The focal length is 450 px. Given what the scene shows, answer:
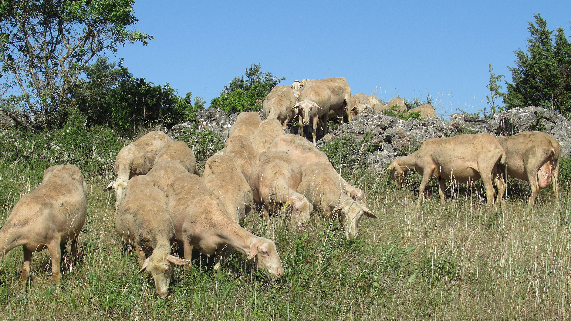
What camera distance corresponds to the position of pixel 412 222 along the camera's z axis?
8.97 m

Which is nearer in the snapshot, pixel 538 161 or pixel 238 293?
pixel 238 293

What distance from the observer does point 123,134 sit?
15880 mm

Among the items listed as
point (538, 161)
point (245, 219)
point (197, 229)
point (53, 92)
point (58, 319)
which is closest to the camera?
point (58, 319)

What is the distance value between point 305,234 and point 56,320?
140 inches

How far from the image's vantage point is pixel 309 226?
780 cm

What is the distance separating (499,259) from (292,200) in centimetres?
349

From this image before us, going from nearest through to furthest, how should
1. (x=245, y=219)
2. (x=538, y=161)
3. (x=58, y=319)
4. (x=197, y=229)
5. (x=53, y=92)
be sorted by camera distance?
(x=58, y=319) → (x=197, y=229) → (x=245, y=219) → (x=538, y=161) → (x=53, y=92)

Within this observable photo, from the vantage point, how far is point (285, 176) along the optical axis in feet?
30.4

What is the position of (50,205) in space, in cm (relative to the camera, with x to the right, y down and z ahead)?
(-341, 66, 655)

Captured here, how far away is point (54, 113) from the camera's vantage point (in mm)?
14574

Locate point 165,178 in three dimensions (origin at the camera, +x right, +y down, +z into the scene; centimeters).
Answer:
(-229, 34, 864)

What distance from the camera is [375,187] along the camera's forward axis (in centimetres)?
1156

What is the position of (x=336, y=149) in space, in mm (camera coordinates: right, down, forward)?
(1512, -323, 13442)

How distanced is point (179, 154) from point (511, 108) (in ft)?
45.6

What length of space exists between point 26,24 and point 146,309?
470 inches

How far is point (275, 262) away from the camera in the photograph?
622 cm

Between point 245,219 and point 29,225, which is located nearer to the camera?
point 29,225

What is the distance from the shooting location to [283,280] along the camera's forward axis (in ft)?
20.9

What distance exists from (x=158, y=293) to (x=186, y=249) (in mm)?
1158

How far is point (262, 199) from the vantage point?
9.15 m

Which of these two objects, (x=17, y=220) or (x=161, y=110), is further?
(x=161, y=110)

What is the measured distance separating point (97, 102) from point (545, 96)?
16.8 meters
